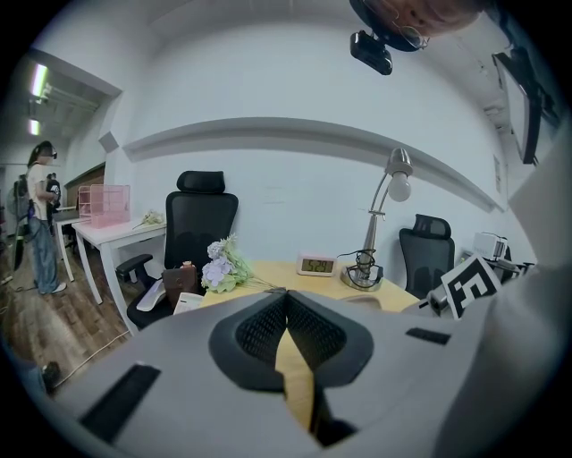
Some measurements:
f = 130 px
The real-world distance between the spot at <392, 191> and the spot at <365, 285> is approximately 27 cm.
The spot at <343, 198> sits 85 cm from the camera.
The camera sees the spot at <392, 191> at a depth of 22 cm.
The camera's distance to the spot at <365, 285> is greater than its distance to the spot at <318, 309> by 28 cm.
Relative to the camera, the spot at <255, 253> sits at a depth of 94 cm.
